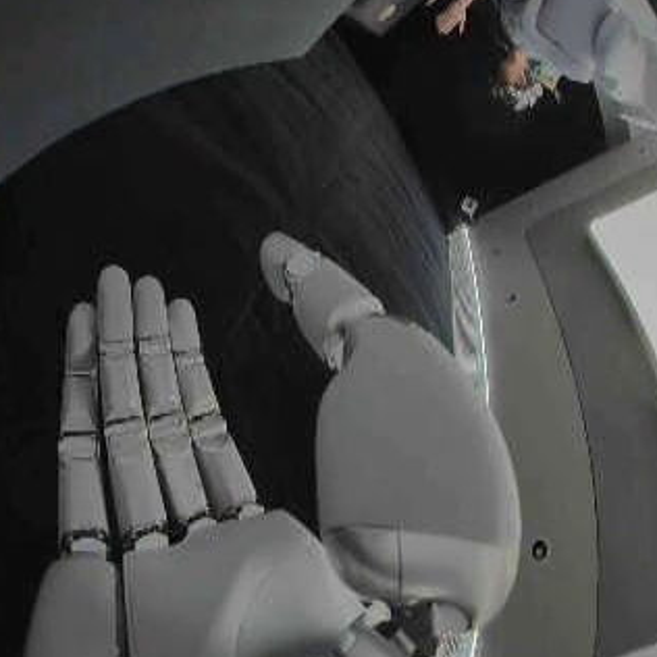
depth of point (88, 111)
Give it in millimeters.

Point (88, 111) sits about 170 millimeters away.

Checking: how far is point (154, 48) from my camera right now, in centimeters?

Depth: 19 centimeters.

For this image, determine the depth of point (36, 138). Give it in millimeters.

I'd say 126 millimeters.

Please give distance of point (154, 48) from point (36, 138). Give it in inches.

Best guess: 5 inches.

